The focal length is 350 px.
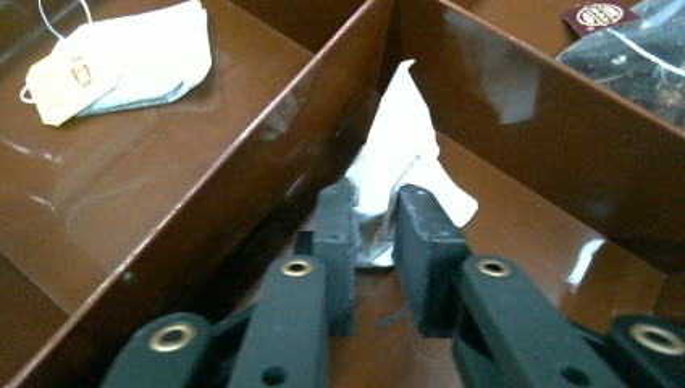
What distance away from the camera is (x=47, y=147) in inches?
4.82

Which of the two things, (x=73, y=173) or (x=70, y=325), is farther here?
(x=73, y=173)

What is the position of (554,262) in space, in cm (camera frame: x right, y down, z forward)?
(7.0, 2.2, 11.5)

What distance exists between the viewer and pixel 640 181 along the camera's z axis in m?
0.093

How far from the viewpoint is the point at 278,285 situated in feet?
0.204

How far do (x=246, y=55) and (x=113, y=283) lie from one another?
0.101m

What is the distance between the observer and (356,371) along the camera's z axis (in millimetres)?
103

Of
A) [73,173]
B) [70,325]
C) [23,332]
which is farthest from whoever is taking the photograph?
[73,173]

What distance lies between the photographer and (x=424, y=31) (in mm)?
99

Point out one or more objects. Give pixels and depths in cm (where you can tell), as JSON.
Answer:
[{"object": "white tea sachet", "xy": [404, 152]}, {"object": "tagged tea bag", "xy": [121, 65], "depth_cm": 12.5}]

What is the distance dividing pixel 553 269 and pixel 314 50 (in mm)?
116

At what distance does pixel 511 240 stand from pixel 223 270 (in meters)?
0.093

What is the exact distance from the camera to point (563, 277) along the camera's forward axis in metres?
0.113

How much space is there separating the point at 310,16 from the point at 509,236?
10.2 cm

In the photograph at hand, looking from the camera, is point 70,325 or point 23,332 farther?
point 23,332

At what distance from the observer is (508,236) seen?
4.61 inches

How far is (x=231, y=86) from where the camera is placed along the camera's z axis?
132 mm

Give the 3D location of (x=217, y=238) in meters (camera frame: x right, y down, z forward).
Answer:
(-0.032, 0.011, 0.090)
